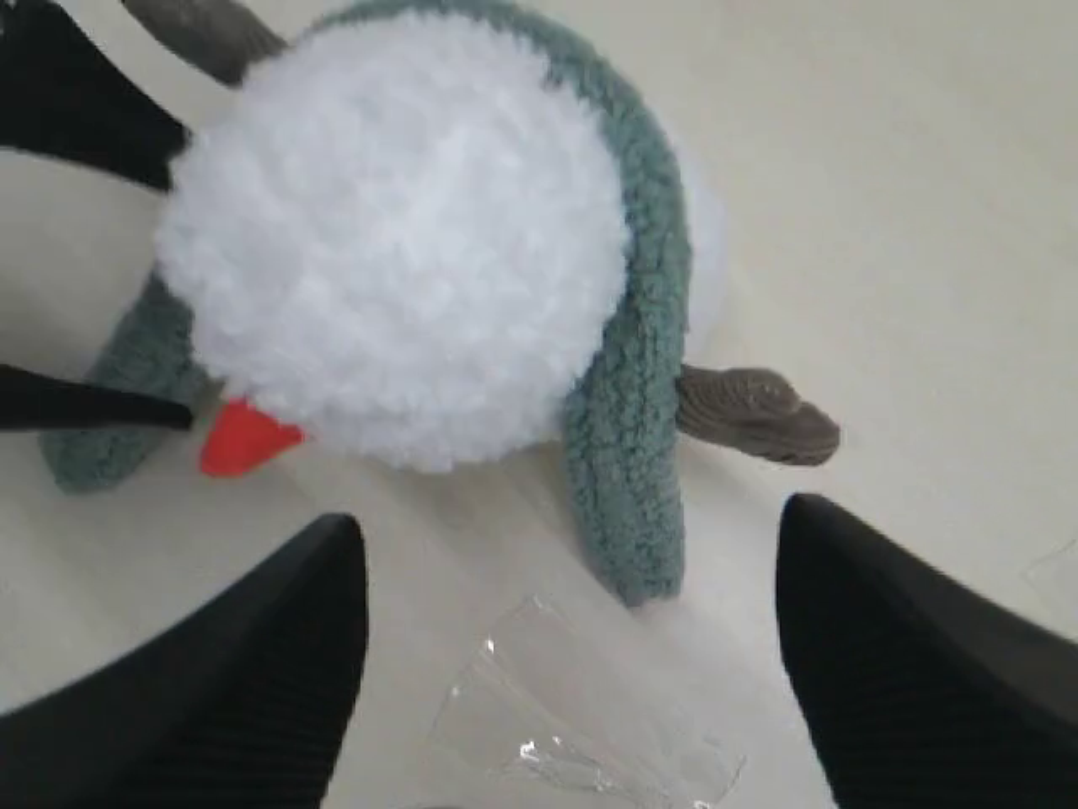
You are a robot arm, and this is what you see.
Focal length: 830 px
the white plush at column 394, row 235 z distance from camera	15.9 cm
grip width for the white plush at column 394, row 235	9.3 cm
